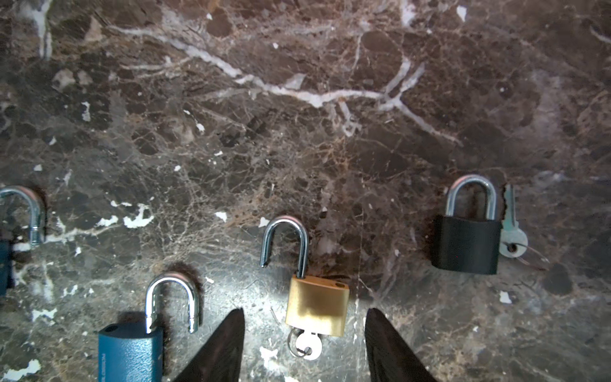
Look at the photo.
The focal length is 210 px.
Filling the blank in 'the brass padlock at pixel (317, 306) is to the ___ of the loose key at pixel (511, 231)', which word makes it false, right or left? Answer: right
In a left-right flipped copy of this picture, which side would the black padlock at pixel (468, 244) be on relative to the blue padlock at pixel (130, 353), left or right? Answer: left
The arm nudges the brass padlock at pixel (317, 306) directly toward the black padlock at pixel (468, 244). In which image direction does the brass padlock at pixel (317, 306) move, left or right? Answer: right
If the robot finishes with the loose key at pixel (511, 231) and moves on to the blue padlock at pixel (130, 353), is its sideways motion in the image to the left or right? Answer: left
